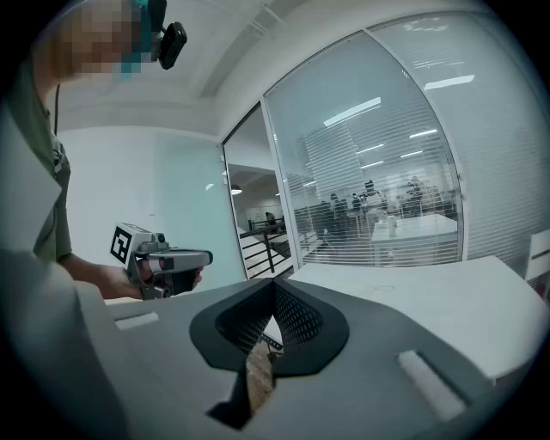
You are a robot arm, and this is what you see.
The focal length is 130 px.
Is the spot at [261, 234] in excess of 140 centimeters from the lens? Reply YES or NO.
YES
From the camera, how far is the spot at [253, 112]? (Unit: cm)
It's roughly 118.5 centimeters from the lens.
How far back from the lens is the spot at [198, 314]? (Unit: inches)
I'd say 2.0 inches.
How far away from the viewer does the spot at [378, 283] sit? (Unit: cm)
Depth: 47.0 centimeters.
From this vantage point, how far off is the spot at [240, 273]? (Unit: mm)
About 1634 millimeters from the camera.
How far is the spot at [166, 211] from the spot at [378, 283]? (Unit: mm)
Around 1835 millimeters, point to point.
